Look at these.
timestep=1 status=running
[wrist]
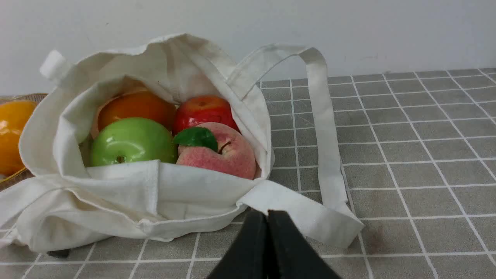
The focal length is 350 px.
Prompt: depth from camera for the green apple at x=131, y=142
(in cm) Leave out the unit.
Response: 28.0

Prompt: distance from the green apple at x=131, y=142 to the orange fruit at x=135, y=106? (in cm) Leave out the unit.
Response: 6.0

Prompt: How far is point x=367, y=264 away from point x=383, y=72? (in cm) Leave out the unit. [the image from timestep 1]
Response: 33.8

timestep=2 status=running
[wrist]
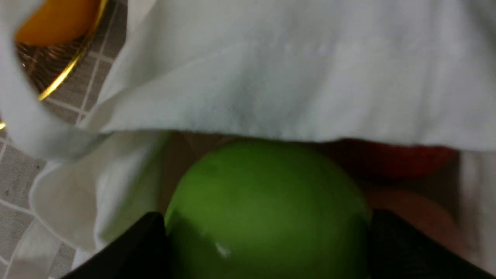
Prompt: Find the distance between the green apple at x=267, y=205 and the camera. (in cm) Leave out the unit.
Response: 9.7

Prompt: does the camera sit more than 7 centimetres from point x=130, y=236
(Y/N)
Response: Y

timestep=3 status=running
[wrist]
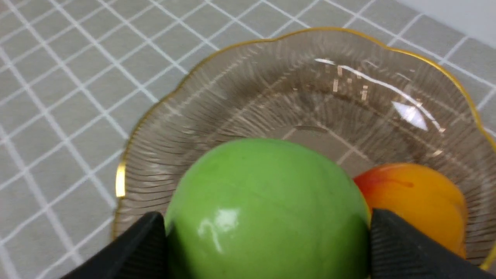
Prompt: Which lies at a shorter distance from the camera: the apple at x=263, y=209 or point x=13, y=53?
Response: apple at x=263, y=209

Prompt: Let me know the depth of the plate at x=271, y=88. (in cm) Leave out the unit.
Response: 31.6

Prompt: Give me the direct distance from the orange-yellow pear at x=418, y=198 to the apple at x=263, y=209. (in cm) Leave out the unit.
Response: 10.4

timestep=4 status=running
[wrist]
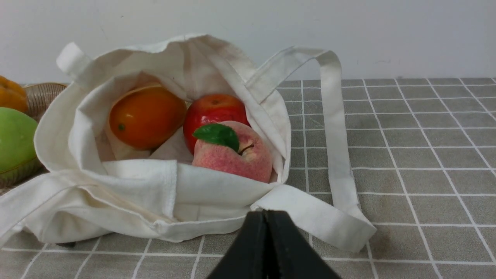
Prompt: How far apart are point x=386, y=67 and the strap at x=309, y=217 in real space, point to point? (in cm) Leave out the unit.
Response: 35.1

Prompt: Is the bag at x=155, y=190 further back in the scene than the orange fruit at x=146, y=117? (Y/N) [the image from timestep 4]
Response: N

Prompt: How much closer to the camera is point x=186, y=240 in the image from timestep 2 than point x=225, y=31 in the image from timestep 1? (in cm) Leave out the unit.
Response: 39.9

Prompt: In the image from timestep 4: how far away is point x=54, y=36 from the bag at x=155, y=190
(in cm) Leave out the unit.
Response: 43.8

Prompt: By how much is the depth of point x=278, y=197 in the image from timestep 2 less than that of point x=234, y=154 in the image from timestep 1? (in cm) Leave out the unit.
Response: 19.0

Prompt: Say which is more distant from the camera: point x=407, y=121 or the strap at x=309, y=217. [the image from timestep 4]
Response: point x=407, y=121

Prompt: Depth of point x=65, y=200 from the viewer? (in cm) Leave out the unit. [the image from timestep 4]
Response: 25.4

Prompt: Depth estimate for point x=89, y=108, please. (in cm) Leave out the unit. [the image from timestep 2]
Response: 22.9

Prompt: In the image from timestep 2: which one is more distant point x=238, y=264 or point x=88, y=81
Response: point x=88, y=81

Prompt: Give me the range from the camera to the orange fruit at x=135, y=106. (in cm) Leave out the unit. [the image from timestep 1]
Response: 32.8

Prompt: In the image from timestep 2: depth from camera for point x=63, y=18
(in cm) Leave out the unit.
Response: 19.5

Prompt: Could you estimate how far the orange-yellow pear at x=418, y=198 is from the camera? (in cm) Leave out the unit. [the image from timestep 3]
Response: 17.0

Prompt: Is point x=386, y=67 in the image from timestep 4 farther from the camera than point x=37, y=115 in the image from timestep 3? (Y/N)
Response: Y

